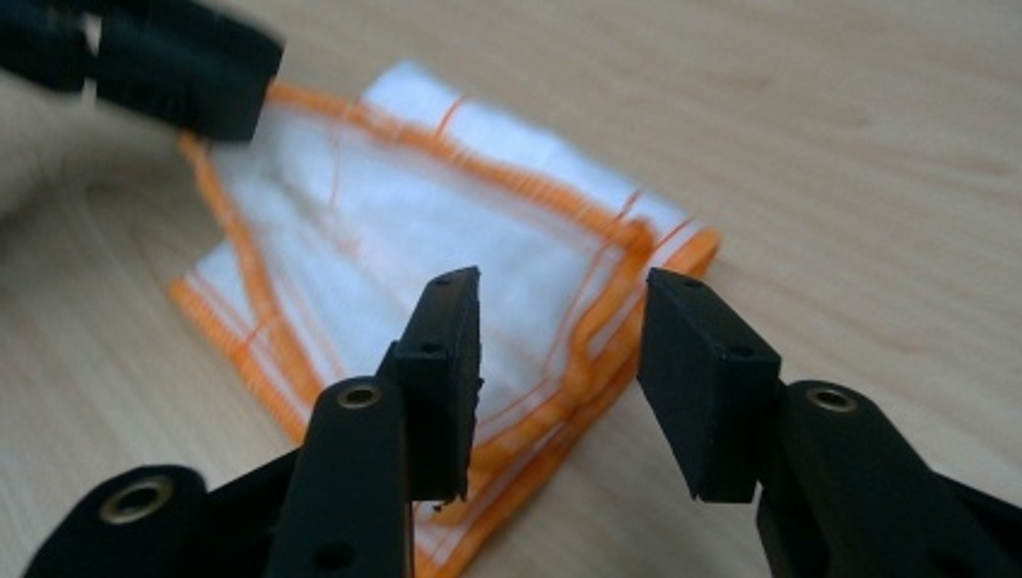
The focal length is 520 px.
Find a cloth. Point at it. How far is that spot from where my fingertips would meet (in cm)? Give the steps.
Where the fingertips would meet: pixel (551, 329), depth ≈ 11.2 cm
Cloth: pixel (398, 186), depth ≈ 18.2 cm
Ahead = object depth - fingertip depth = 18.2 - 11.2 = 7.0 cm
Right of the fingertips ≈ -4.7 cm
Down from the fingertips ≈ -4.4 cm
Total distance = sqrt(ahead^2 + right^2 + down^2) = sqrt(7.0^2 + (-4.7)^2 + (-4.4)^2) = 9.5 cm
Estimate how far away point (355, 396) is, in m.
0.073
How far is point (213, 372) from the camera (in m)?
0.178
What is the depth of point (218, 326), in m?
0.173
